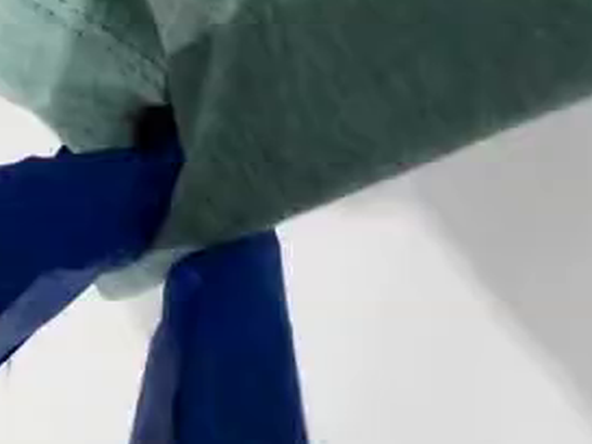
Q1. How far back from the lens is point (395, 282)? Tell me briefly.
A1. I'd estimate 18.1 centimetres.

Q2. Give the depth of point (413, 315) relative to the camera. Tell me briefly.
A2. Point (413, 315) sits about 18.2 centimetres away.

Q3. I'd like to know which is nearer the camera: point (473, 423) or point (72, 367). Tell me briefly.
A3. Point (473, 423).

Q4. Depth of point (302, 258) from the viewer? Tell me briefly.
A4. Point (302, 258) sits about 19.1 centimetres away.

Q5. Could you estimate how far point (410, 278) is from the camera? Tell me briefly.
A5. I'd say 17.9 centimetres.

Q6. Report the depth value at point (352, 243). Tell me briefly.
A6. It's roughly 18.3 centimetres from the lens.

